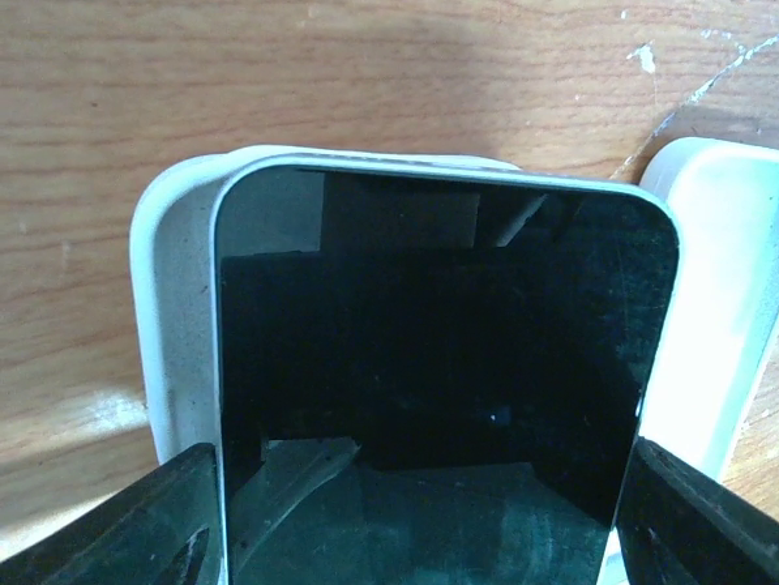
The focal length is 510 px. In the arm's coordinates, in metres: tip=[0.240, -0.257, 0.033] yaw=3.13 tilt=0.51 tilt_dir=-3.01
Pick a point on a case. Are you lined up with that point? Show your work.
Case: pixel (176, 299)
Going straight down, the gripper lands at: (420, 473)
Offset right in the picture ≈ -0.034 m
Offset up in the picture ≈ 0.035 m
Picture right, in the arm's axes = (cos(yaw), sin(yaw)) = (cos(3.13), sin(3.13)) = (-1.000, 0.012)
Picture up, in the arm's axes = (-sin(yaw), cos(yaw)) = (-0.012, -1.000)
Move = offset right · picture right + offset up · picture up = -0.034 · (-1.000, 0.012) + 0.035 · (-0.012, -1.000) = (0.034, -0.035) m
Target = tip + move = (0.240, -0.257) + (0.034, -0.035) = (0.274, -0.292) m
Distance to move = √(0.034² + (-0.035)²) = 0.049 m
Lined up (within 0.02 m)? 0.049 ≥ 0.02, so no
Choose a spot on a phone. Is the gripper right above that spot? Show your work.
Phone: pixel (444, 364)
Going straight down, the gripper lands at: (420, 473)
Offset right in the picture ≈ 0.003 m
Offset up in the picture ≈ 0.025 m
Picture right, in the arm's axes = (cos(yaw), sin(yaw)) = (cos(3.13), sin(3.13)) = (-1.000, 0.012)
Picture up, in the arm's axes = (-sin(yaw), cos(yaw)) = (-0.012, -1.000)
Move = offset right · picture right + offset up · picture up = 0.003 · (-1.000, 0.012) + 0.025 · (-0.012, -1.000) = (-0.003, -0.025) m
Target = tip + move = (0.240, -0.257) + (-0.003, -0.025) = (0.237, -0.282) m
Distance to move = √((-0.003)² + (-0.025)²) = 0.025 m
Lined up (within 0.02 m)? 0.025 ≥ 0.02, so no
